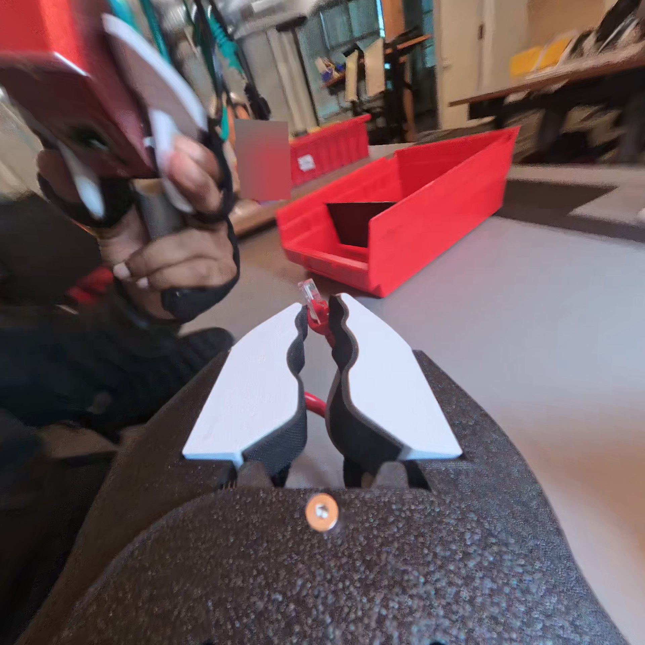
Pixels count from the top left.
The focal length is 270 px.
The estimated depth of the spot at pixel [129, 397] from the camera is thirty-one centimetres.
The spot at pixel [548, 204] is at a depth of thirty-nine centimetres.
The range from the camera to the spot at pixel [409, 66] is three hundred thirteen centimetres.
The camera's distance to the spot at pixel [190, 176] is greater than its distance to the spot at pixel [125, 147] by two centimetres.
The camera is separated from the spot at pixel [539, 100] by one hundred forty-five centimetres.
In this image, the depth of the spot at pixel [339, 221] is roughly forty-five centimetres.
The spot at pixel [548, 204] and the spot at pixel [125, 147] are fifty centimetres apart.
